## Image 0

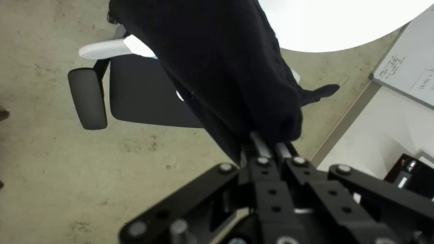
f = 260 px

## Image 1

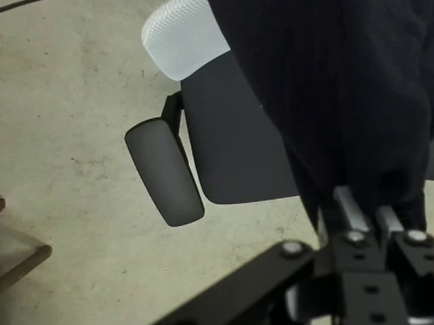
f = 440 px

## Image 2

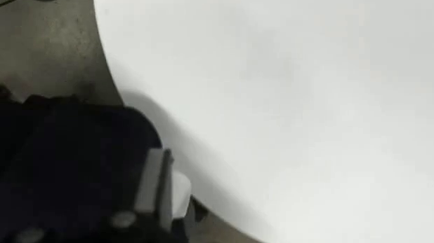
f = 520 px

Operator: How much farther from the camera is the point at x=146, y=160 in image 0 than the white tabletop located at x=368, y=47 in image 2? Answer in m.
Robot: 0.98 meters
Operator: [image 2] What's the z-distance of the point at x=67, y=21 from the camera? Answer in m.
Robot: 1.39 meters
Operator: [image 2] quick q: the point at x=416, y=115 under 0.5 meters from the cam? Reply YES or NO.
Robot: NO
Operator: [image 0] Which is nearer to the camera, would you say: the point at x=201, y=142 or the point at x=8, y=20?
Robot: The point at x=8, y=20
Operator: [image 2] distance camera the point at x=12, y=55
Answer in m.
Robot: 1.39 meters
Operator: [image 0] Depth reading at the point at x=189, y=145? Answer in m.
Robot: 1.75 meters
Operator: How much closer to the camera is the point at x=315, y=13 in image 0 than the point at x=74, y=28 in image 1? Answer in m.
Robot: 0.65 meters
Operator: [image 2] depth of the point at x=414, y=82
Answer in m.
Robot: 0.80 meters
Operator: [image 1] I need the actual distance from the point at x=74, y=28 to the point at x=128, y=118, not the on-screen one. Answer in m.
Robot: 0.30 meters
